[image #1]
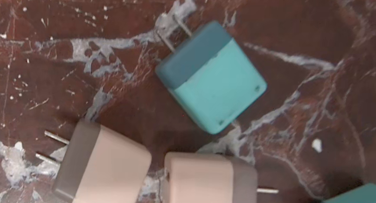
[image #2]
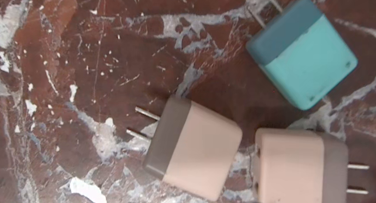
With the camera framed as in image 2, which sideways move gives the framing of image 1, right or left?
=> Right
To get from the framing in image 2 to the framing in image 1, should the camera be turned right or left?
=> Right
